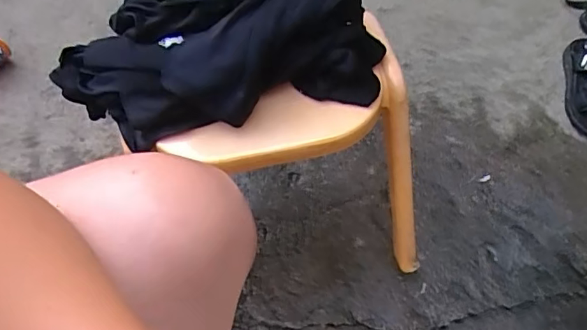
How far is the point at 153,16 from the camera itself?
54.2cm

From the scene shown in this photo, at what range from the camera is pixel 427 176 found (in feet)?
2.693

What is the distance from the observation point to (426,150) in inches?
33.03

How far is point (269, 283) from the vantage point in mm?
754

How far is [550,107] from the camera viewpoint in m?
0.835

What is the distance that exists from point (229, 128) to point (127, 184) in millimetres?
226

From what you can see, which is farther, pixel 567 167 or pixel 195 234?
pixel 567 167

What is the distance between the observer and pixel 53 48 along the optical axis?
938 mm

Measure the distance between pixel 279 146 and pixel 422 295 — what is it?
36.1 centimetres

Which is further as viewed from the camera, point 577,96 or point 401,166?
point 577,96

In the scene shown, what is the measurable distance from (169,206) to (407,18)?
82.0 cm

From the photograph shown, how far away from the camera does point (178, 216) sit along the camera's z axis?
304 millimetres

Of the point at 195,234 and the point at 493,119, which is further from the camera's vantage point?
the point at 493,119

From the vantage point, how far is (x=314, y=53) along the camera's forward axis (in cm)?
53.0

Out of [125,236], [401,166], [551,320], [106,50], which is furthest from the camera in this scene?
[551,320]

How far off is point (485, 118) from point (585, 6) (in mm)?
314

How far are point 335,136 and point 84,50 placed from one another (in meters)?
0.285

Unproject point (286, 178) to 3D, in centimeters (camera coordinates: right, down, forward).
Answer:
(-1.1, 2.2, 84.7)

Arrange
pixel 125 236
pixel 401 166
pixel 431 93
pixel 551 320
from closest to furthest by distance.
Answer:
pixel 125 236, pixel 401 166, pixel 551 320, pixel 431 93

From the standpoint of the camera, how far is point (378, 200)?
0.811 m

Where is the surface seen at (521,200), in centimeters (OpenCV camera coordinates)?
(35.1, 5.5, 77.2)

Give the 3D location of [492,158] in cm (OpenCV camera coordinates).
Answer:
(32.2, -1.0, 81.1)

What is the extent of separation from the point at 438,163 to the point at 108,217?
62.3cm
